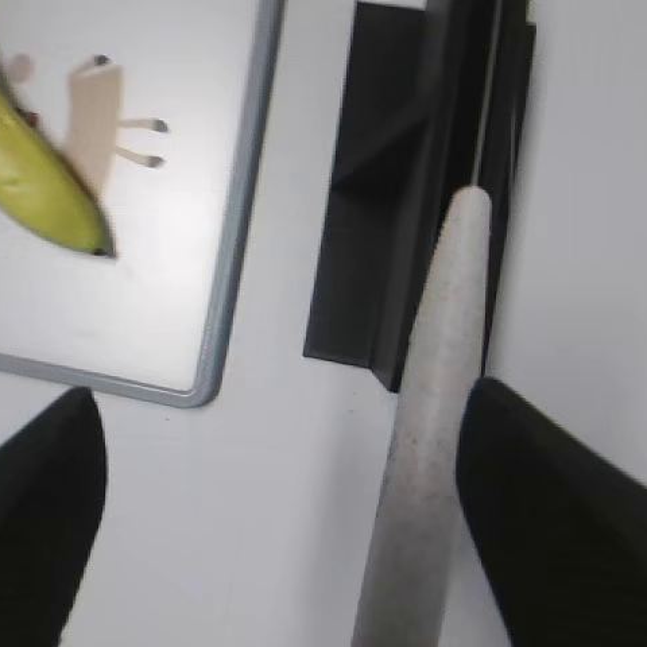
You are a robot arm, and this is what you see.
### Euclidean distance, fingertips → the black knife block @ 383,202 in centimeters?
18.6

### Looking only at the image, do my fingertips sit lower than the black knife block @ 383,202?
yes

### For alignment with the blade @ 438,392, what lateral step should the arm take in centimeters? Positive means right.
3.6

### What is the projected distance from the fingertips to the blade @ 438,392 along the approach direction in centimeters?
2.9

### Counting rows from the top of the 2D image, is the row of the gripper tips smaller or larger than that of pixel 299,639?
smaller

